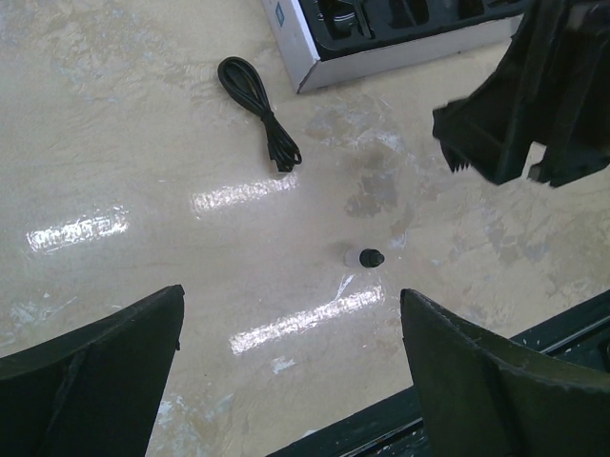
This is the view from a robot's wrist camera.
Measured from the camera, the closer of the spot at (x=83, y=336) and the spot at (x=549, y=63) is the spot at (x=83, y=336).
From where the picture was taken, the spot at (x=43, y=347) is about 0.085 meters away.
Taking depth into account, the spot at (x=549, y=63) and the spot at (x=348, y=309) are 0.245 meters apart.
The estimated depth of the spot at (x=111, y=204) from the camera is 0.294 meters.
